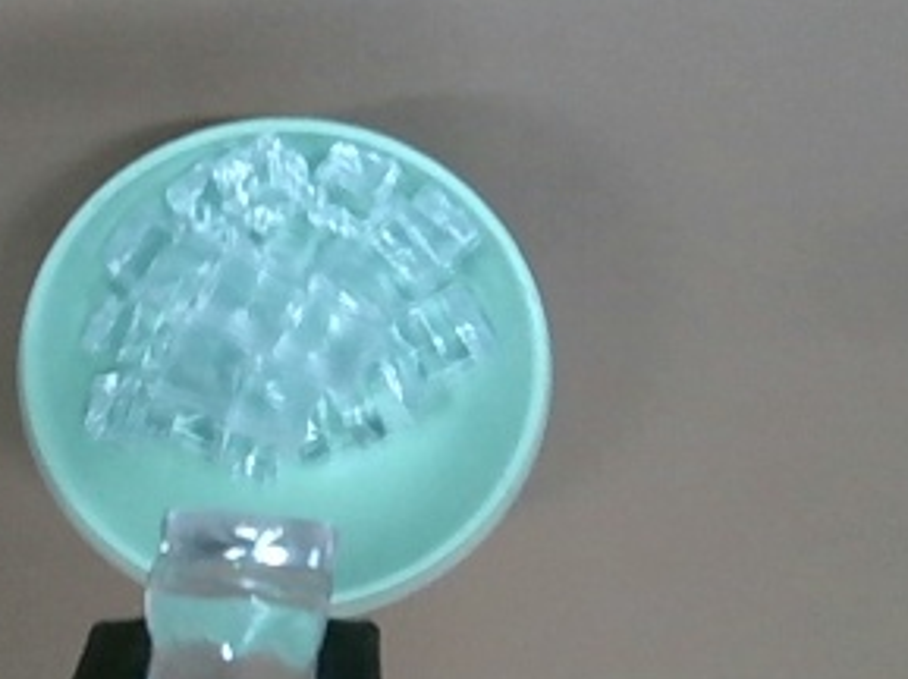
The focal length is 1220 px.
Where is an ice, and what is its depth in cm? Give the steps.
Location: (237, 592)
Endpoints: (148, 627), (317, 646)
Apparent size = √((317 − 148)² + (646 − 627)²) = 170 px
Physical size ≈ 2.2 cm
Depth = focal length × physical size / apparent size = 1220 × 2.2 / 170 = 15.8 cm
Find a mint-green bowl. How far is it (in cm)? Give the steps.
Location: (413, 498)
Endpoints: (27, 318), (549, 400)
Apparent size = √((549 − 27)² + (400 − 318)²) = 528 px
Physical size ≈ 13.4 cm
Depth = focal length × physical size / apparent size = 1220 × 13.4 / 528 = 31.0 cm
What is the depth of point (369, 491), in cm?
34.6
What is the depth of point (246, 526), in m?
0.167
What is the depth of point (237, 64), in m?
0.340
